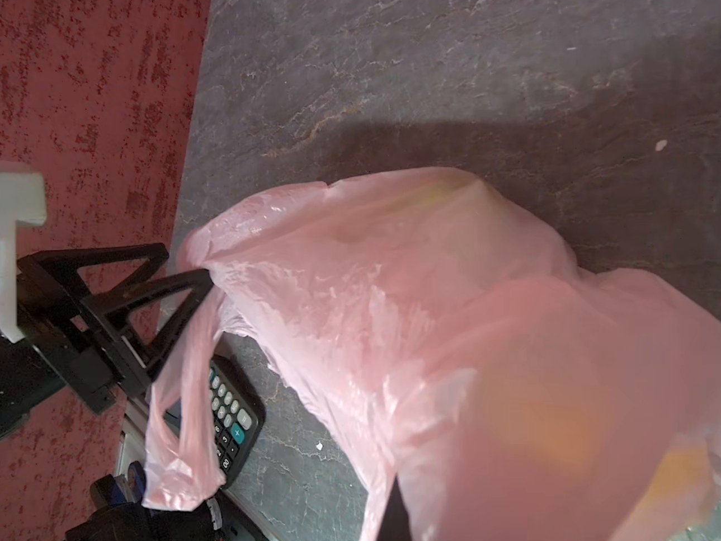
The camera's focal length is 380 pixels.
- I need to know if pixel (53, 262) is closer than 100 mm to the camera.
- no
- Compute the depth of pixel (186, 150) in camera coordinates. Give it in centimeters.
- 66.2 cm
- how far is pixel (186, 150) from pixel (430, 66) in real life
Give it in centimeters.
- 46.6 cm
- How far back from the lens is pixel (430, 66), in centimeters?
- 35.1 cm
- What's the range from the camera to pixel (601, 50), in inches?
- 9.9 in
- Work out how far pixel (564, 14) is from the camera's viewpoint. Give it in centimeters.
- 27.0 cm
